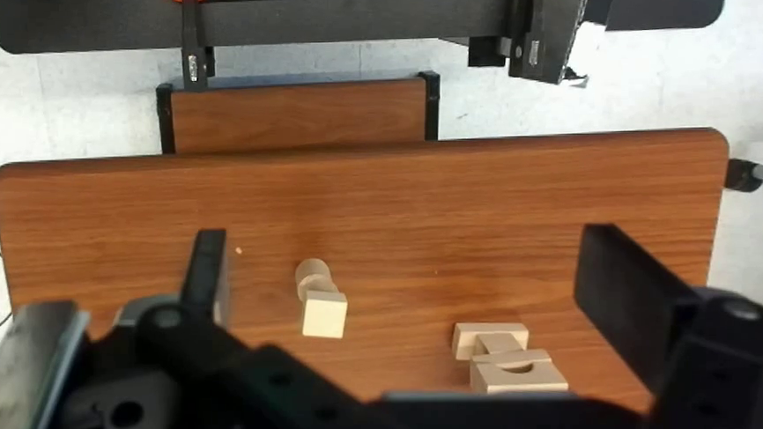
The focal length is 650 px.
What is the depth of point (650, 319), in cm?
13.0
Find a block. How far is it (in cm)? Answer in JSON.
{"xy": [326, 304], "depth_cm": 47.0}
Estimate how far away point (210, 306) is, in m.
0.123
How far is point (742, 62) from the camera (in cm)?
132.2
